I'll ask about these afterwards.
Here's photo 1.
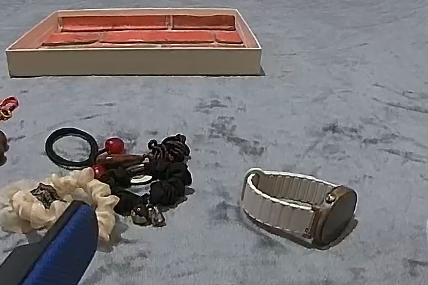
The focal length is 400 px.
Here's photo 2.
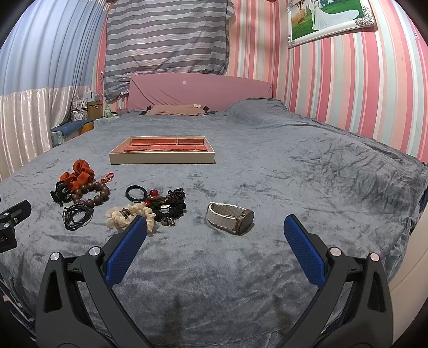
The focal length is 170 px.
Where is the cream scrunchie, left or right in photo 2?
left
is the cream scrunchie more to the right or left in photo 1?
left
